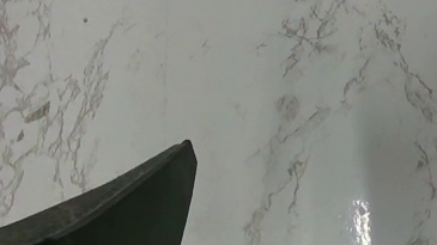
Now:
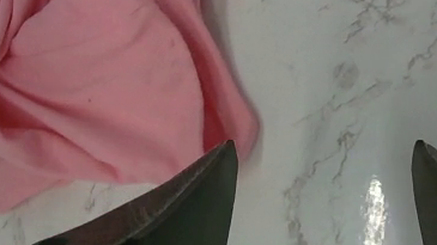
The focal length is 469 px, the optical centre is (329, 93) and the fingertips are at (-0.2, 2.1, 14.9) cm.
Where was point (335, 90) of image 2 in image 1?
[280, 122]
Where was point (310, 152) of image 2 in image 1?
[264, 185]
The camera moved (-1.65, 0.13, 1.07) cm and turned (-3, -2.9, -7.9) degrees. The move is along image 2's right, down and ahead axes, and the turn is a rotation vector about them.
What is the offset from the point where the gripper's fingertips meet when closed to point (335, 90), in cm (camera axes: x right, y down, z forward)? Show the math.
Match in image 1: (280, 122)
Lens distortion: small
Corrected for the turn = (280, 122) rotated by (3, 2.9, 7.9) degrees = (302, 92)
Shift in x = 302 - 335 = -33 px
Pixels from centre = 302 - 329 = -27 px
Depth = (focal length * move right - pixels from centre * move ahead) / shift = (469 * (-1.65) - (-27) * 1.07) / (-33) = (-773.85 - (-28.89)) / (-33) = -744.96 / (-33) = 22.6 cm
Right of the camera = (x - centre x) * depth / focal length = (335 - 329) * 22.6 / 469 = 0.3 cm
Down from the camera = (y - centre y) * depth / focal length = (90 - 93) * 22.6 / 469 = -0.1 cm
From the fingertips = (right, down, depth) - fingertips = (0.3, -0.1, 22.6) - (-0.2, 2.1, 14.9) = (0.5, -2.2, 7.7) cm
Between the fingers? no
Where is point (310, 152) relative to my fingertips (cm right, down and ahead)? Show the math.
Match in image 1: (264, 185)
Lens distortion: small
Corrected for the turn = (264, 185) rotated by (3, 2.9, 7.9) degrees = (278, 151)
Shift in x = 278 - 310 = -32 px
Pixels from centre = 278 - 329 = -51 px
Depth = (focal length * move right - pixels from centre * move ahead) / shift = (469 * (-1.65) - (-51) * 1.07) / (-32) = (-773.85 - (-54.57)) / (-32) = -719.28 / (-32) = 22.5 cm
Right of the camera = (x - centre x) * depth / focal length = (310 - 329) * 22.5 / 469 = -0.9 cm
Down from the camera = (y - centre y) * depth / focal length = (152 - 93) * 22.5 / 469 = 2.8 cm
From the fingertips = (right, down, depth) - fingertips = (-0.9, 2.8, 22.5) - (-0.2, 2.1, 14.9) = (-0.7, 0.7, 7.6) cm
Between the fingers? no
